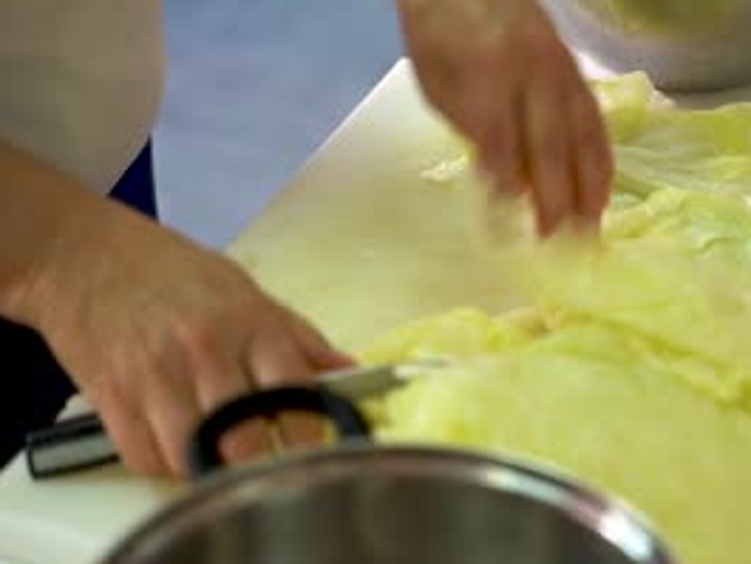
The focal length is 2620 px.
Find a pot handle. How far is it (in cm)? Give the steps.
Location: (264, 409)
Endpoints: (191, 443), (349, 401)
Apparent size = sqrt((349 - 191)^2 + (443 - 401)^2) = 163 px
Physical size: about 8.2 cm
Depth = focal length * physical size / apparent size = 2620 * 8.2 / 163 = 131.8 cm
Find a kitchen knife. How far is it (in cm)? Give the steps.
Location: (100, 446)
Endpoints: (26, 457), (440, 364)
Apparent size = sqrt((440 - 26)^2 + (457 - 364)^2) = 424 px
Physical size: about 23.4 cm
Depth = focal length * physical size / apparent size = 2620 * 23.4 / 424 = 144.6 cm
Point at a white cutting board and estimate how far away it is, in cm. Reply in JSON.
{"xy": [432, 259], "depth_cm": 162.7}
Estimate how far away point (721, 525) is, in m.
1.391
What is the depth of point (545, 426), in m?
1.410
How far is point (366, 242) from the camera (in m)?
1.643
